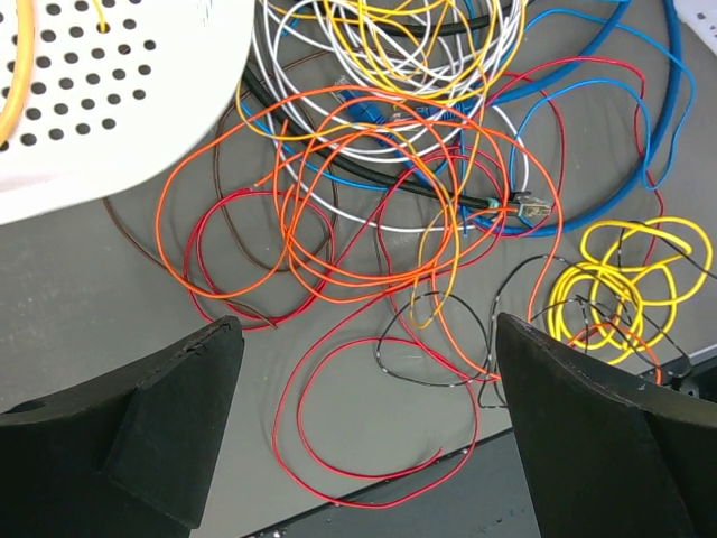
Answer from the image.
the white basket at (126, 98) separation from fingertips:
17 cm
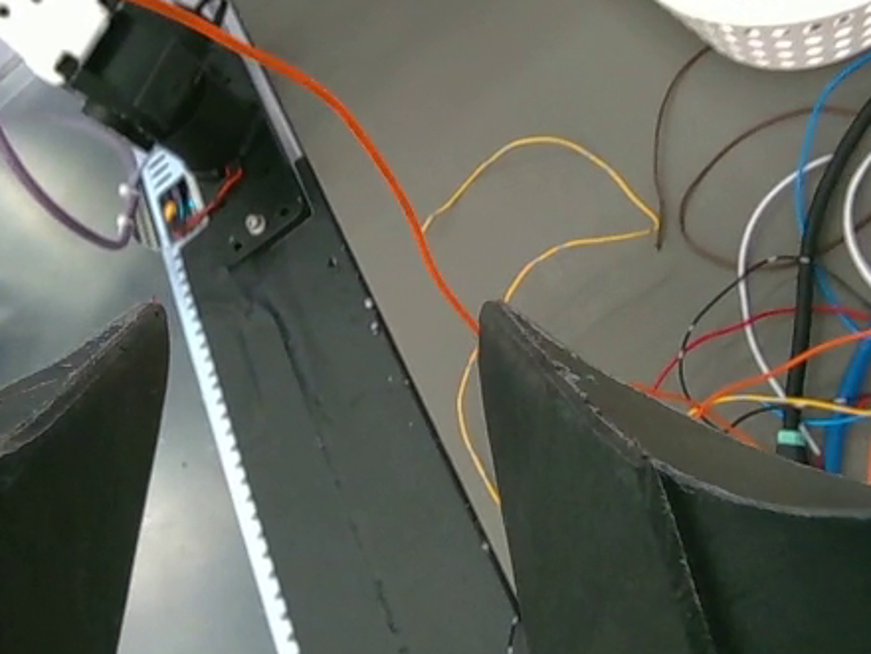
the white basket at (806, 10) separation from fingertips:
26 cm
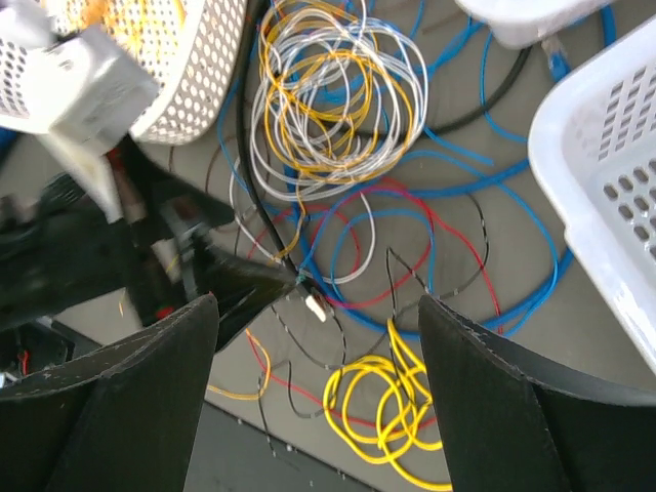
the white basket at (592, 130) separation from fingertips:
18 cm
